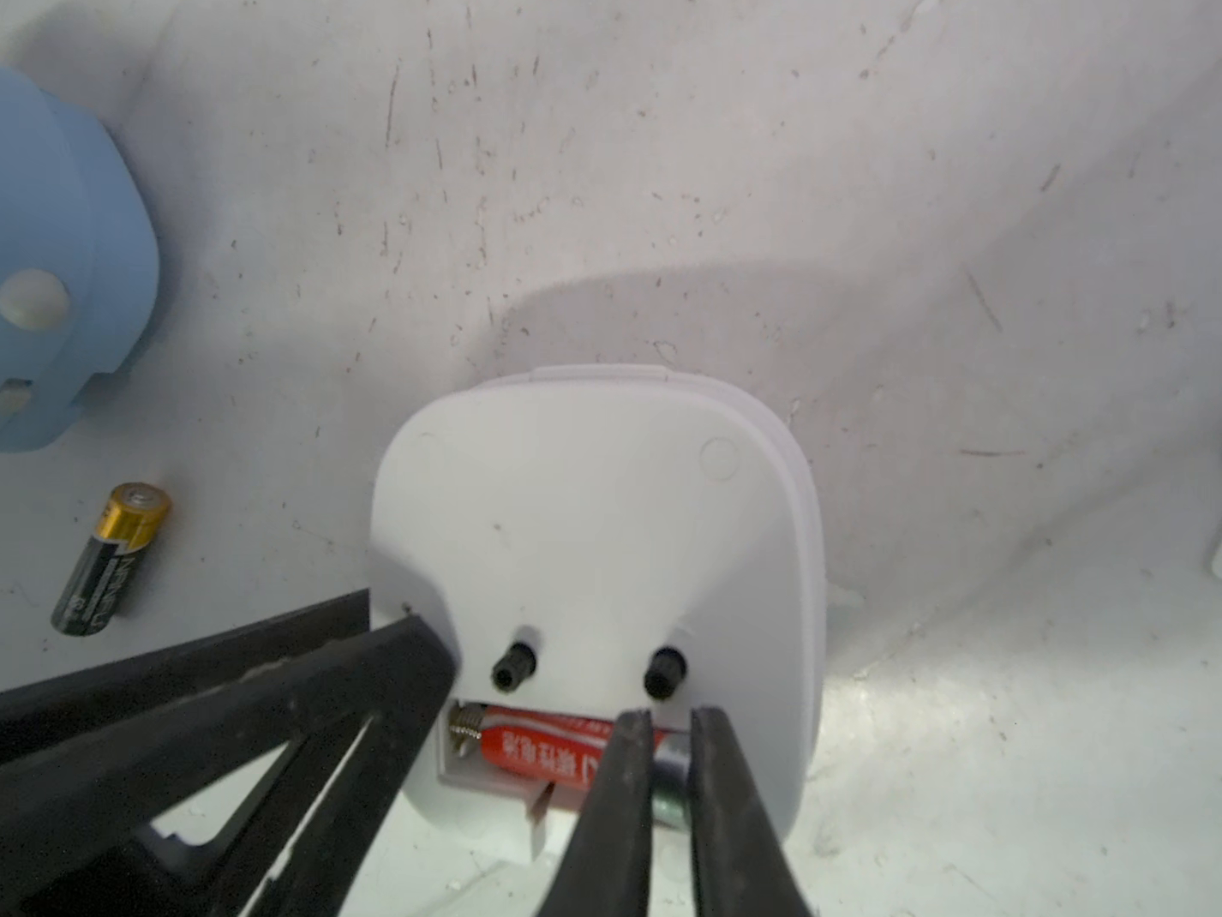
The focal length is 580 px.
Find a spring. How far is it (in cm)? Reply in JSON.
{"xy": [464, 724], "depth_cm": 11.7}
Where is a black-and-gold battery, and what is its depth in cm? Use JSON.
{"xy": [111, 560], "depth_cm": 17.4}
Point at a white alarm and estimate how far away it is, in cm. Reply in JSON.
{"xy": [593, 533], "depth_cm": 10.5}
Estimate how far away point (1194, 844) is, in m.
0.118
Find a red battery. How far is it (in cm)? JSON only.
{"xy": [538, 752], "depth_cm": 11.1}
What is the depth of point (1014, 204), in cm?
12.1
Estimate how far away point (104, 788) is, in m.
0.075
